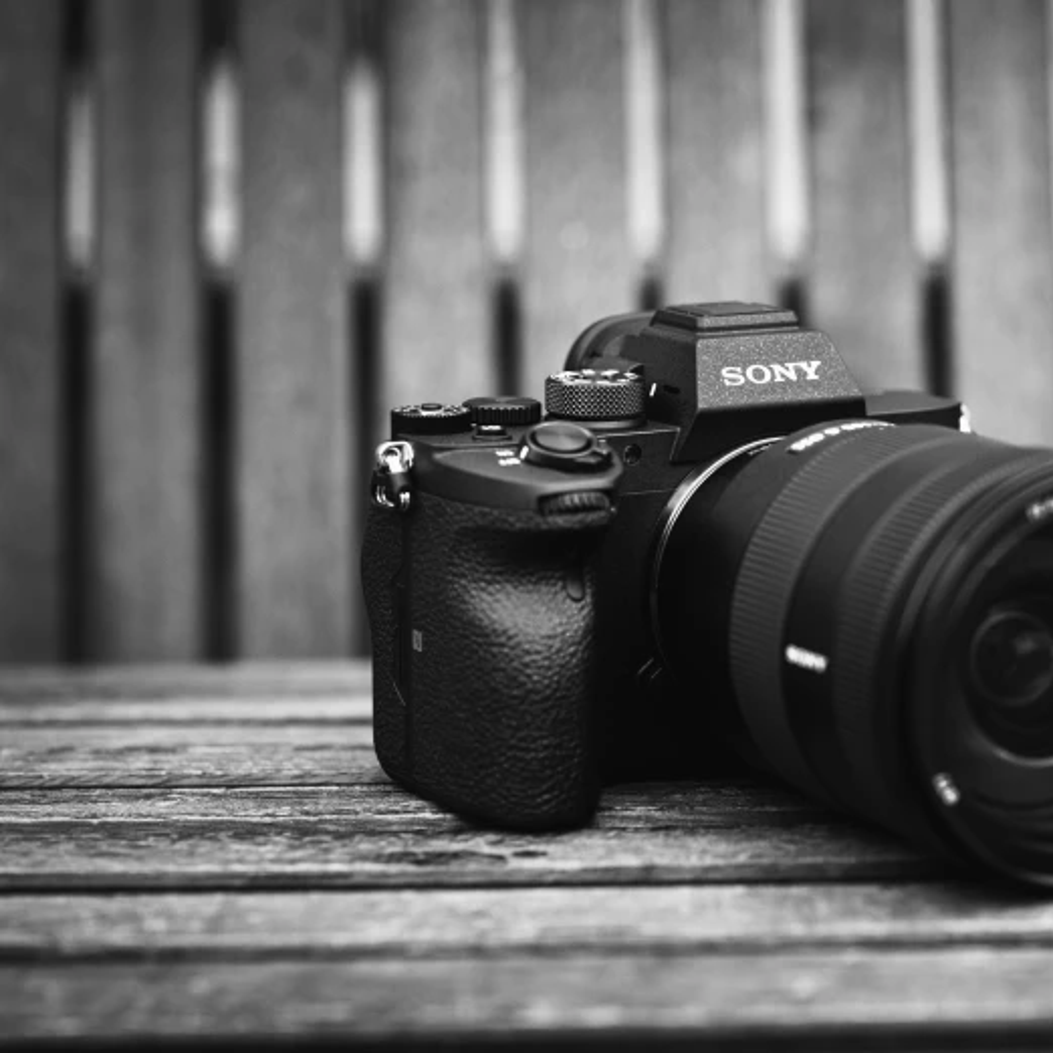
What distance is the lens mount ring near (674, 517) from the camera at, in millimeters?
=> Estimated at 580 mm.
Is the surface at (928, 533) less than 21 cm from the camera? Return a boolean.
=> false
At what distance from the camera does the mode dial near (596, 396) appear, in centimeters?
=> The mode dial near (596, 396) sits about 58.5 cm away.
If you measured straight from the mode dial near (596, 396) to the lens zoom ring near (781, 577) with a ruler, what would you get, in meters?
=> The distance is about 0.081 m.
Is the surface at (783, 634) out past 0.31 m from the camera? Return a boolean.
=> true
